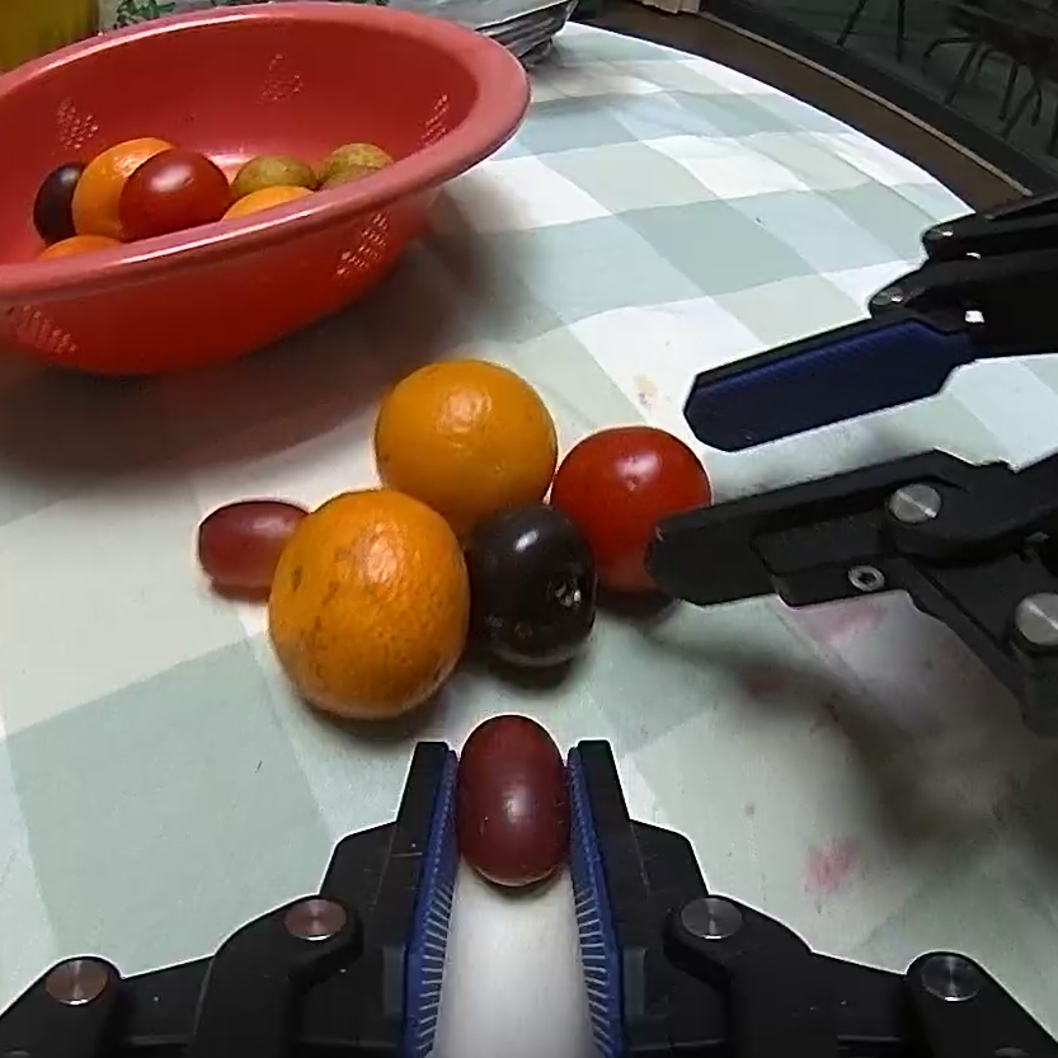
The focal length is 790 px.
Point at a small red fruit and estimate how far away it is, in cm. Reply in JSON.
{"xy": [512, 800], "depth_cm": 11.5}
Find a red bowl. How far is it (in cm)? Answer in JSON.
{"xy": [408, 55], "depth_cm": 21.9}
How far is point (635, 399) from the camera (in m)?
0.194
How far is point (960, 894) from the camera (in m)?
0.123
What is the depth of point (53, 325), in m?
0.146
